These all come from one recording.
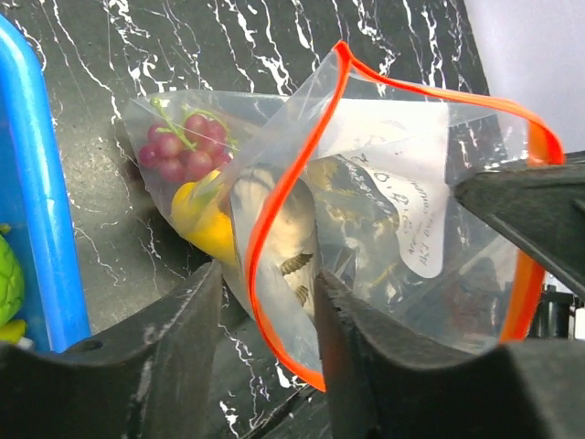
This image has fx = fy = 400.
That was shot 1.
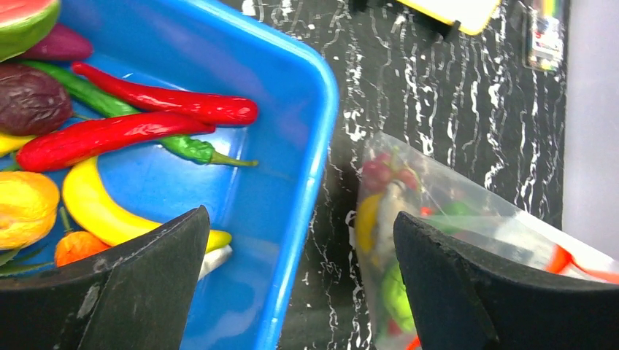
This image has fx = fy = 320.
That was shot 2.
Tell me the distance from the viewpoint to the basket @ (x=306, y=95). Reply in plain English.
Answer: 26.6 cm, roughly.
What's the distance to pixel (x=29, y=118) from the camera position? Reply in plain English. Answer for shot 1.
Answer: Roughly 17.6 cm.
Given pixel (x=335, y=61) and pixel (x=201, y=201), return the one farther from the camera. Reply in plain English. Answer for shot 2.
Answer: The farther one is pixel (x=335, y=61).
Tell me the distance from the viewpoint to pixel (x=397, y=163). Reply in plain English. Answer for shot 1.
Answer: It's 15.9 cm away.
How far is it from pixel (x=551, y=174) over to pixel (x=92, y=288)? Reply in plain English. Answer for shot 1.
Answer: It's about 30.1 cm.
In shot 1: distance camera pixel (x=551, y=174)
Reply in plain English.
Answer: 13.8 cm or so.
